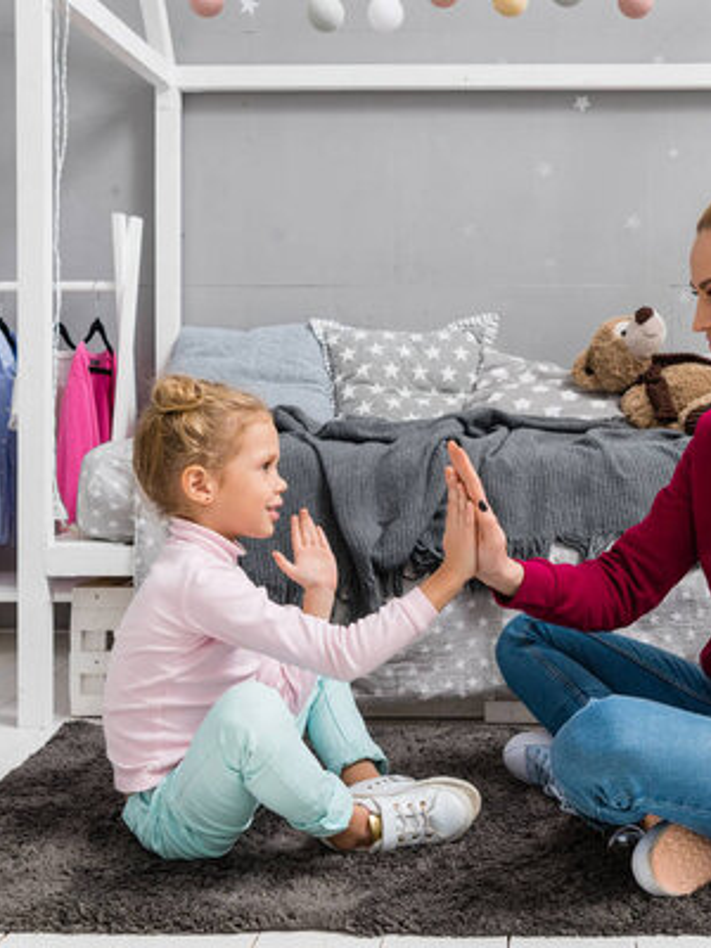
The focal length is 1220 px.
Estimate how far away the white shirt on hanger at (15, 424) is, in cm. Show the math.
Edges: (59, 346), (56, 524)
Actual size ≈ 39.1 cm
Apparent size = √((59 - 56)² + (524 - 346)²) = 178 px
Depth = focal length · actual size / apparent size = 1220 · 39.1 / 178 = 268.0 cm
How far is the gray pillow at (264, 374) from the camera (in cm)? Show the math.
Edges: (172, 348), (334, 404)
Actual size ≈ 39.6 cm
Apparent size = √((334 - 172)² + (404 - 348)²) = 171 px
Depth = focal length · actual size / apparent size = 1220 · 39.6 / 171 = 282.5 cm
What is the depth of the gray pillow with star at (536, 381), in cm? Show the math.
Edges: (476, 385), (621, 412)
Actual size ≈ 33.7 cm
Apparent size = √((621 - 476)² + (412 - 385)²) = 147 px
Depth = focal length · actual size / apparent size = 1220 · 33.7 / 147 = 279.7 cm
